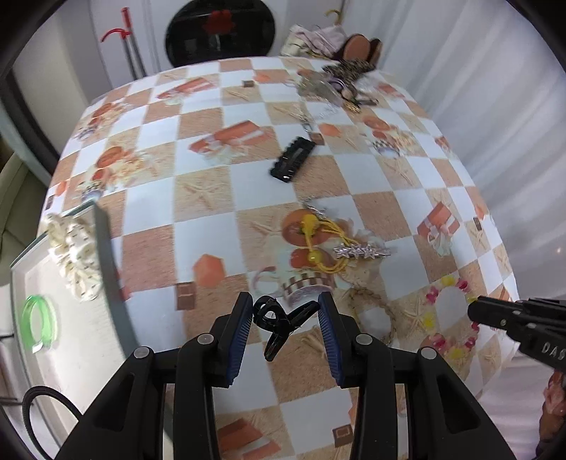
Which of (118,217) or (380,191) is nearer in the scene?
(118,217)

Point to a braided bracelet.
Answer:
(374, 311)

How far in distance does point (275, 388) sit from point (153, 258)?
16.8 centimetres

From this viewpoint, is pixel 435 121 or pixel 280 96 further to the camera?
pixel 435 121

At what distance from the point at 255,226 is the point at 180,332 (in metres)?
0.125

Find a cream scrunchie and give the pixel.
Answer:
[72,247]

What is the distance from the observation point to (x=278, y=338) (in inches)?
4.38

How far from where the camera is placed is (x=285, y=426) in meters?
0.146

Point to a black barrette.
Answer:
(293, 159)

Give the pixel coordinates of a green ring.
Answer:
(35, 322)

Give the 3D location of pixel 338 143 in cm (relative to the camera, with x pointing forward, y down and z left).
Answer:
(27.5, -13.6, -7.2)

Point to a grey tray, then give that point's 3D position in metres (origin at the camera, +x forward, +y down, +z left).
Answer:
[103, 247], at (0.163, 0.006, 0.184)

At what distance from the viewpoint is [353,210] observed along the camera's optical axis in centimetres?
23.6

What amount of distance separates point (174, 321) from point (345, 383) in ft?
0.538

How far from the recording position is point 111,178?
0.213m

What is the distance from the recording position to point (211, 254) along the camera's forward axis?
0.198m

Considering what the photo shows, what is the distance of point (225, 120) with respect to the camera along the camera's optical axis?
0.266 metres

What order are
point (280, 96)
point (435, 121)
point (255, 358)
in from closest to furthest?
point (255, 358) < point (280, 96) < point (435, 121)

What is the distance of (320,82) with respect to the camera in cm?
29.7

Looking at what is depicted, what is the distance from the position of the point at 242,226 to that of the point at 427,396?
19.9 centimetres

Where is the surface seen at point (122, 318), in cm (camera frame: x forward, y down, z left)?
(15.1, 7.1, 15.1)

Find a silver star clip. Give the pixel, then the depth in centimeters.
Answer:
(360, 252), 21.1 centimeters

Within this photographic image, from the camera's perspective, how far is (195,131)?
0.830 ft
